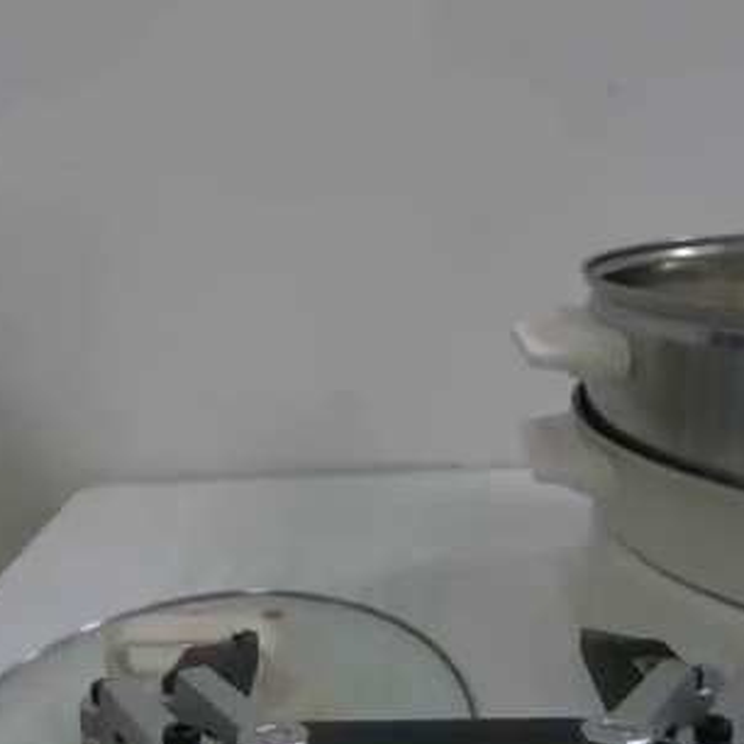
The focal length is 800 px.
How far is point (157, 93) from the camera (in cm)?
63.3
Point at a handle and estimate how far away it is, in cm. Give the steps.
Pixel: (564, 340)
Edge pixels: (515, 343), (625, 343)
Size in pixels = 625 - 515 = 110 px
True size ≈ 5.1 cm
Distance from the camera = focal length · true size / size in pixels = 800 · 5.1 / 110 = 37.1 cm
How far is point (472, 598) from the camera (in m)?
0.538
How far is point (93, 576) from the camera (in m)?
0.586
